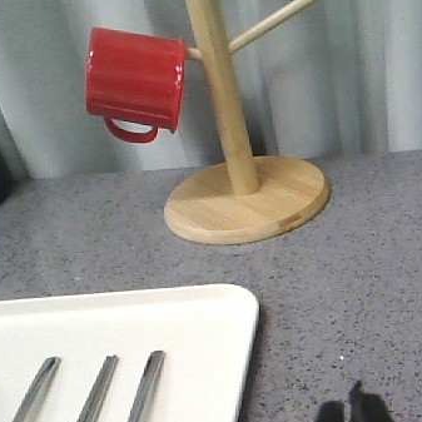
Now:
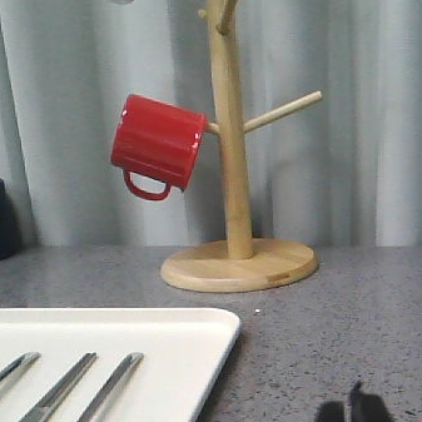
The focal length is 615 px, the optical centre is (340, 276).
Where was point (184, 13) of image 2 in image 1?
out of view
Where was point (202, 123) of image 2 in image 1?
[181, 51]
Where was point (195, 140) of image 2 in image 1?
[177, 74]
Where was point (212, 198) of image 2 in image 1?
[205, 112]
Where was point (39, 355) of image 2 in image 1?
[60, 360]
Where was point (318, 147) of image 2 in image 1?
[316, 44]
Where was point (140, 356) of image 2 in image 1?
[163, 356]
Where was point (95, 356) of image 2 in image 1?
[116, 359]
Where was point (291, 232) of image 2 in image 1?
[295, 143]
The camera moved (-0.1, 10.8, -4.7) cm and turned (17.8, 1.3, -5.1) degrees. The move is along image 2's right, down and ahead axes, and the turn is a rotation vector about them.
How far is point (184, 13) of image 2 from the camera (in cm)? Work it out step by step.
Match in image 1: out of view, so can't triangulate
Depth ~ 62.2 cm
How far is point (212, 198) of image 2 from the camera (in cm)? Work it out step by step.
Match in image 1: (205, 112)
Lens distortion: small
Without the rotation = (205, 112) rotated by (-17.8, -1.3, 5.1) degrees = (202, 295)
Disparity in y = 295 - 198 = 97 px
Pixels from centre = 295 - 276 = 19 px
Depth = (focal length * move down - pixels from centre * move ahead) / disparity = (615 * 10.8 - 19 * (-4.7)) / 97 = (6642 - (-89.3)) / 97 = 6731.3 / 97 = 69.4 cm
